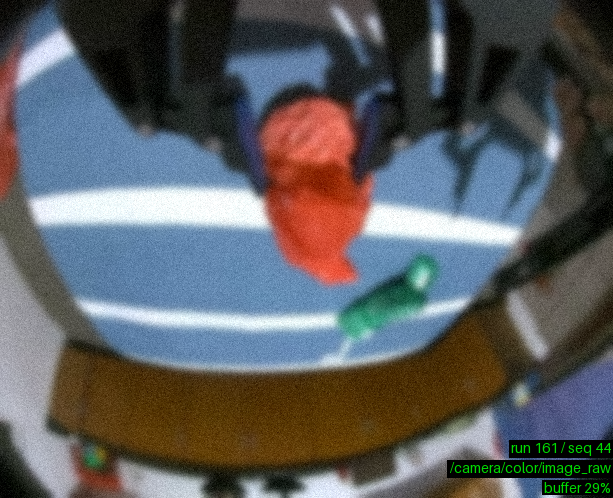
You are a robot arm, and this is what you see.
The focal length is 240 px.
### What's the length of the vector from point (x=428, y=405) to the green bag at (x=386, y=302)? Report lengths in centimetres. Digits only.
176.2

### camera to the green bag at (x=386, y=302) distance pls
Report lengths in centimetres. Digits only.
21.0

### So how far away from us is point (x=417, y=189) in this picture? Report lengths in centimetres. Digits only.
15.5

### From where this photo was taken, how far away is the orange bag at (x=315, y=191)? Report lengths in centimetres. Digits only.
9.1

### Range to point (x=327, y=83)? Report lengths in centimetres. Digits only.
10.2

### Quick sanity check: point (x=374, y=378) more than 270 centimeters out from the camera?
no

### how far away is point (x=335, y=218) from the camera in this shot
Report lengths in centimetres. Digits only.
9.4

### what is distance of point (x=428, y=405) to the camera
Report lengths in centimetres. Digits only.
129.8

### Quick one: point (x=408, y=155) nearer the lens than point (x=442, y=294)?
yes

